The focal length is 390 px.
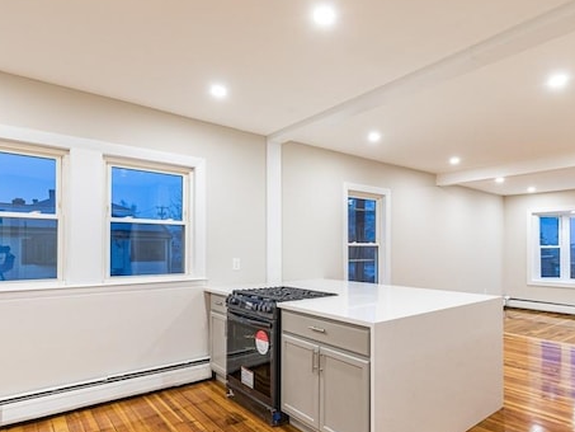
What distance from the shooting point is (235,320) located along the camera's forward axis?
11.0 ft

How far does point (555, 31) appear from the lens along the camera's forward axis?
206cm

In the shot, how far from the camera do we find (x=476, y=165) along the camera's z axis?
18.6 feet

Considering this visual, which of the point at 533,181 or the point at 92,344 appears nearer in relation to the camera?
the point at 92,344

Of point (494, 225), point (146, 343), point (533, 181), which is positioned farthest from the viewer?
point (494, 225)

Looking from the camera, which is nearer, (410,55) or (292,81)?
(410,55)

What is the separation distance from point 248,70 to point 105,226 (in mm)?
1820

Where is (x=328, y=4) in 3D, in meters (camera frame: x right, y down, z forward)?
(0.23, -1.12, 2.12)

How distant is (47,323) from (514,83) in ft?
13.4

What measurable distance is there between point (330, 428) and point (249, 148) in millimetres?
2989

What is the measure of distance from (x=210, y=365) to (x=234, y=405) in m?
0.75

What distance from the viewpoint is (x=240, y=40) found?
254 cm

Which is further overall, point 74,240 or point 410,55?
point 74,240

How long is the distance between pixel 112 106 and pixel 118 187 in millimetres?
699

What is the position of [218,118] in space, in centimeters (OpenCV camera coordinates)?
(-66, -95, 403)

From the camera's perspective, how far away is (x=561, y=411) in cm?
281

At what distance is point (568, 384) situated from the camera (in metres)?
3.36

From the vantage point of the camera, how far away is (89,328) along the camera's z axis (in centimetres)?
339

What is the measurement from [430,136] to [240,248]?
2.48 meters

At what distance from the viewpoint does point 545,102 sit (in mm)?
3178

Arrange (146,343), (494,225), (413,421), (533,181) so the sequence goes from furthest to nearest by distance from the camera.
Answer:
(494,225) → (533,181) → (146,343) → (413,421)

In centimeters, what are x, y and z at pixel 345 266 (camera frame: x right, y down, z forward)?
(79, 67, 507)

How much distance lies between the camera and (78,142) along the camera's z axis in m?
3.43
